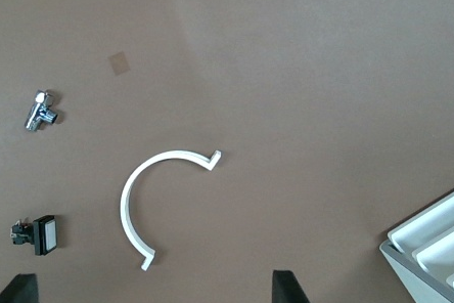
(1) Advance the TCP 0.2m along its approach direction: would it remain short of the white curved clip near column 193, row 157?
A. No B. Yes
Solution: B.
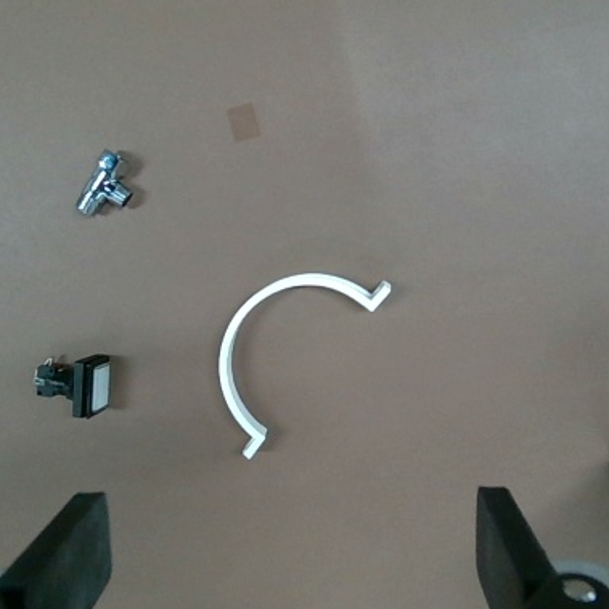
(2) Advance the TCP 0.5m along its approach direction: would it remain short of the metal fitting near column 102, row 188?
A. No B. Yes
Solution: A.
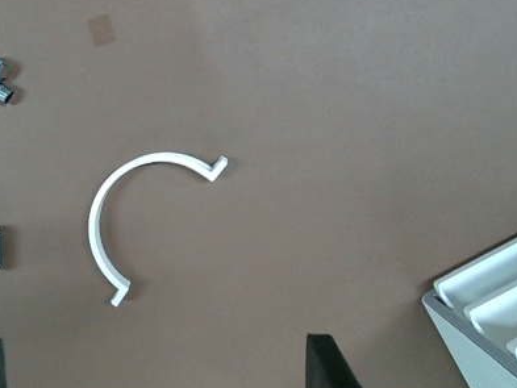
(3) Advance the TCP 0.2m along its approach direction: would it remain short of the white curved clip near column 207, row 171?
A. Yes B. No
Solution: A.
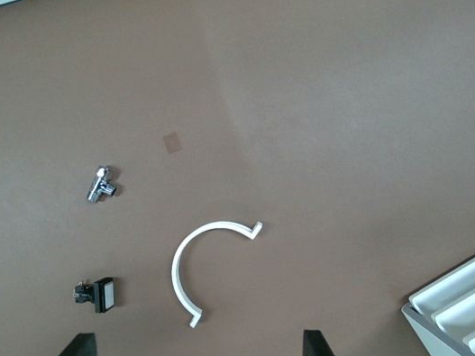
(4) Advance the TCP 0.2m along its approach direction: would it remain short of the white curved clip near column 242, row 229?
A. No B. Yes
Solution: B.
